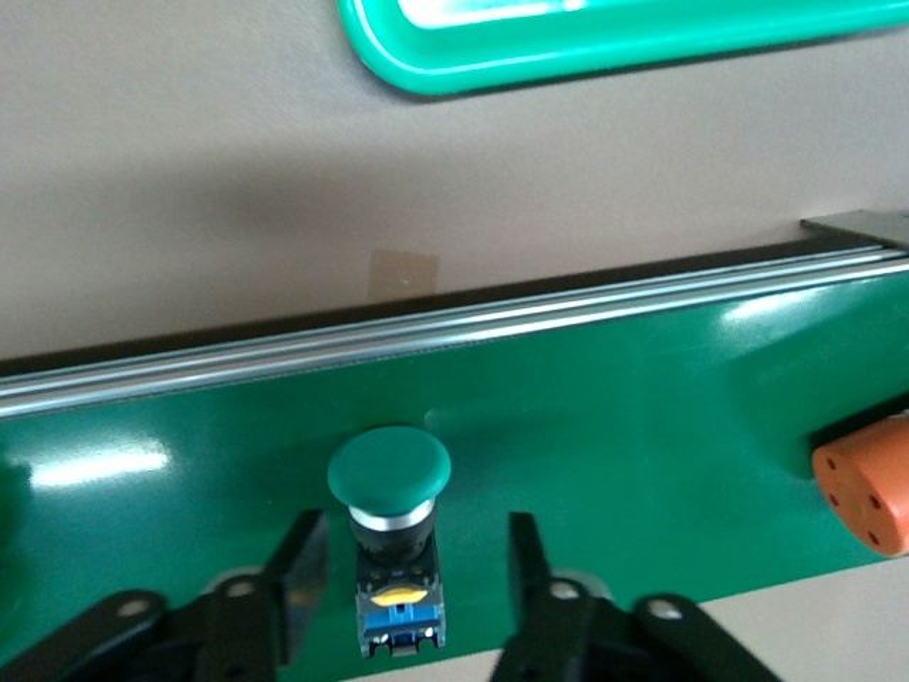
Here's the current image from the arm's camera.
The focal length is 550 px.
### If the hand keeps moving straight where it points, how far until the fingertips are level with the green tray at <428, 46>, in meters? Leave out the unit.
0.050

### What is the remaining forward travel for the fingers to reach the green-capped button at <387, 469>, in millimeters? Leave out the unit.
12

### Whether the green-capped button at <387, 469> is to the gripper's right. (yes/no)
no

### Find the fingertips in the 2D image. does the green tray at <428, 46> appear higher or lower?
higher

